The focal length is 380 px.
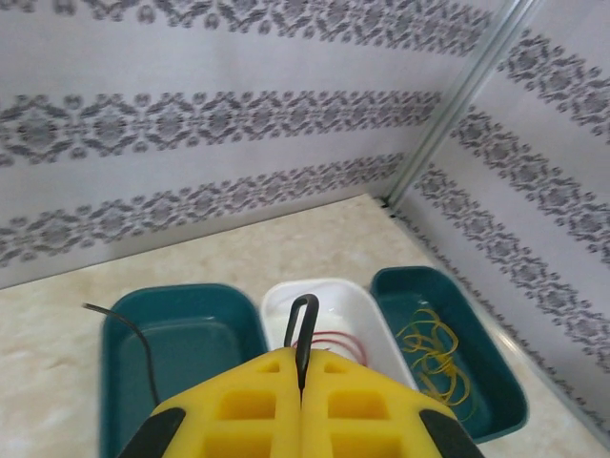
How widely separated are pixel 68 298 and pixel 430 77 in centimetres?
61.6

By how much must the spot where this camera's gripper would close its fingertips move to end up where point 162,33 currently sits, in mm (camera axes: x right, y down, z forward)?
(-120, -208, 231)

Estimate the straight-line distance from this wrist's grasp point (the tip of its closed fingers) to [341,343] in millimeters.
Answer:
443

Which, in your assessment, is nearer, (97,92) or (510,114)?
(97,92)

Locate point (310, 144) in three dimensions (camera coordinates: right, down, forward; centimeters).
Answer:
(1.7, -13.2, 56.4)

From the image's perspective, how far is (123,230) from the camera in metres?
0.47

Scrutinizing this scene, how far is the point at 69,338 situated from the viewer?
0.41 m

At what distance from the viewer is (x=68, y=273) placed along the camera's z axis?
1.511ft

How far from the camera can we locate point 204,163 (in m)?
0.47

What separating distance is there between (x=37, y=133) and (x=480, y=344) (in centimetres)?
59.3

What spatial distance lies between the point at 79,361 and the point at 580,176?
725mm

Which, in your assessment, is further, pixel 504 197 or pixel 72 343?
pixel 504 197

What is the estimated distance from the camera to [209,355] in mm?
447

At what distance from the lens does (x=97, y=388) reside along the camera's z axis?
38.7 cm

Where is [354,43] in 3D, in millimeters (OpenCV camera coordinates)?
(69, -235, 464)

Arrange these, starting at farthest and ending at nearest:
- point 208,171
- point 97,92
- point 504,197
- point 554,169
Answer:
point 504,197
point 554,169
point 208,171
point 97,92

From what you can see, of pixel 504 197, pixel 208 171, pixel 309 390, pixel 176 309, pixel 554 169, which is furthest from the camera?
pixel 504 197

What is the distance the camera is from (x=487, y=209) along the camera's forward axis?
69.3 centimetres

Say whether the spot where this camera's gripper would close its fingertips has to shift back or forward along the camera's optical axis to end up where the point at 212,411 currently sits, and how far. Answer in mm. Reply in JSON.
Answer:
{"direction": "back", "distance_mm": 30}

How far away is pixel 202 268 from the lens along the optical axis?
0.53 m

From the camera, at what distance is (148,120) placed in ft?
1.25

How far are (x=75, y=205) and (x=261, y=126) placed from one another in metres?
0.23

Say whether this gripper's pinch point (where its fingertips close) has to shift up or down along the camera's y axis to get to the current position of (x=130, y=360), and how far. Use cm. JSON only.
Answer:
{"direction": "down", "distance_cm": 10.7}

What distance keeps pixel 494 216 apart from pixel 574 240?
13.0 centimetres

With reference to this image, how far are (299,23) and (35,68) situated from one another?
0.25 metres

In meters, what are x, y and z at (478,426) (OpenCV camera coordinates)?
(0.243, 0.261, 0.500)

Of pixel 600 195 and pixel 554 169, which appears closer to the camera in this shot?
pixel 600 195
